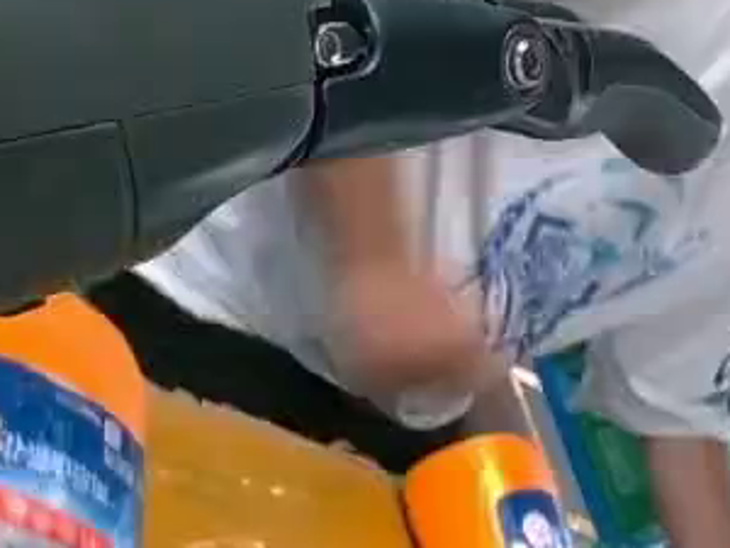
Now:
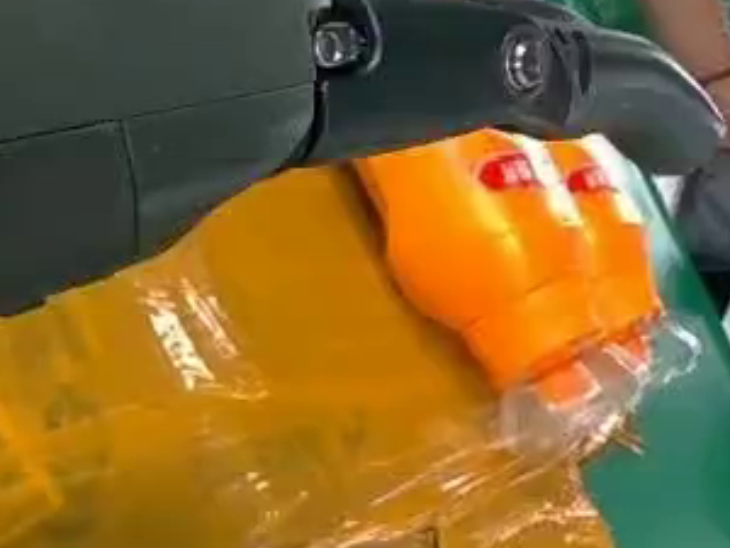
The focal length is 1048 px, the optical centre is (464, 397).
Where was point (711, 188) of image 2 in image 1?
out of view
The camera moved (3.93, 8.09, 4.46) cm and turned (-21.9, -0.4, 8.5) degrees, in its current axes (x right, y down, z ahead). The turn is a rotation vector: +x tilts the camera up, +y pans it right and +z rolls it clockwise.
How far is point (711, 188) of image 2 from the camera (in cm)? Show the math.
Same point in image 1: out of view, so can't triangulate
Depth ≈ 83.9 cm
